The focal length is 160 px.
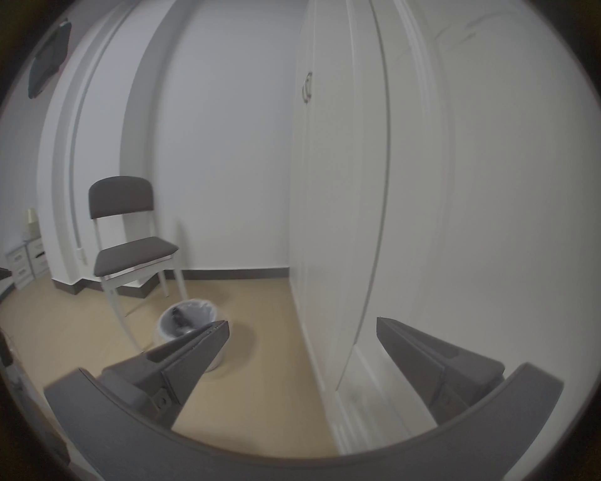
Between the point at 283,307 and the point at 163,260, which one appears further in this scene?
the point at 283,307

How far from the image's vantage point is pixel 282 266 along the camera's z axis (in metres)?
1.26

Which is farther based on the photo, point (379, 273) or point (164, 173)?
point (164, 173)

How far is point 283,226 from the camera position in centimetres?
117.3

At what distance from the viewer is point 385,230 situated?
0.567 feet

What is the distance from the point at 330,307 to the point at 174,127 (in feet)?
4.59

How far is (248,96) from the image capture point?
2.773ft

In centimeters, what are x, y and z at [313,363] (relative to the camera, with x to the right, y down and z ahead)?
(4.6, 42.2, 48.1)

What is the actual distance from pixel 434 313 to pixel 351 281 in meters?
0.14

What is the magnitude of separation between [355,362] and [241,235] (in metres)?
1.07

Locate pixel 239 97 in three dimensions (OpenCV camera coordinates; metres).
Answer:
(-0.416, -0.974, 0.834)

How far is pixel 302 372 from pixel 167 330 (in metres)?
0.55

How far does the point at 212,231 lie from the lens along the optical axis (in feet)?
3.54

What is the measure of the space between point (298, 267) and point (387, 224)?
56.3 cm

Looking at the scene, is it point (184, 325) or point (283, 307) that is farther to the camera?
point (283, 307)

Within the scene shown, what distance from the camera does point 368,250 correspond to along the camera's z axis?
204 millimetres

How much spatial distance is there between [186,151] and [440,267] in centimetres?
133.7

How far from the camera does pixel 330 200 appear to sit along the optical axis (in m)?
0.33

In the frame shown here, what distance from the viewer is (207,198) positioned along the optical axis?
1003mm

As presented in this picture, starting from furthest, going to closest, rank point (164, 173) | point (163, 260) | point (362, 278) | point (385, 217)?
1. point (164, 173)
2. point (163, 260)
3. point (362, 278)
4. point (385, 217)

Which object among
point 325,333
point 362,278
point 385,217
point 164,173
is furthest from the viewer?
point 164,173

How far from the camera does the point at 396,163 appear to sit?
143mm

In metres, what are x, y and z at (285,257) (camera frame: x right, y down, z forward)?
(-0.118, 0.129, 1.250)
